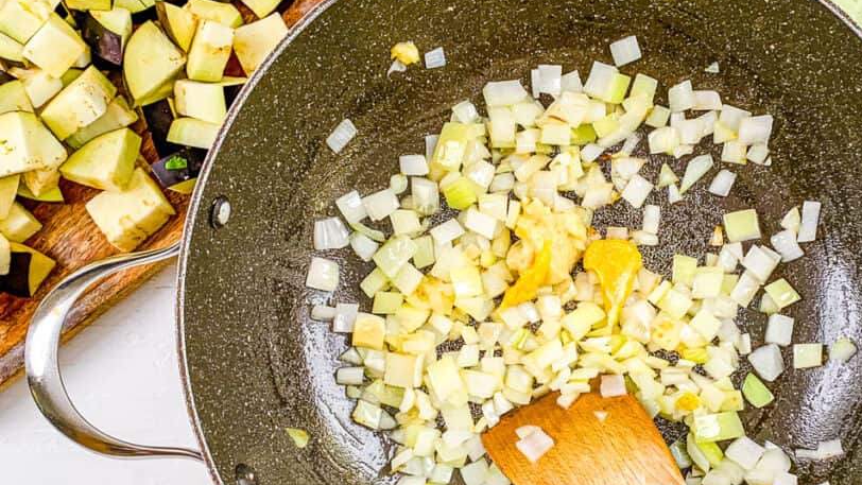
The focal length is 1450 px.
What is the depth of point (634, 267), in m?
0.629
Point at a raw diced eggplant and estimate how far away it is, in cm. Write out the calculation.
Pixel: (131, 212)
Edges: (98, 227), (165, 196)
Size in pixels = sqrt((165 - 98)**2 + (227 - 196)**2) = 74 px
Physical size ~ 3.1 cm
Depth = focal length * physical size / size in pixels = 1450 * 3.1 / 74 = 60.7 cm
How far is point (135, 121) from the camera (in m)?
0.631
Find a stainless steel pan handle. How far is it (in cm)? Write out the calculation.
Pixel: (51, 369)
Edges: (75, 272), (88, 448)
Size in pixels = sqrt((88 - 75)**2 + (448 - 272)**2) = 176 px
Physical size ~ 6.7 cm
Depth = focal length * physical size / size in pixels = 1450 * 6.7 / 176 = 55.2 cm
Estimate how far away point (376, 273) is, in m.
0.635
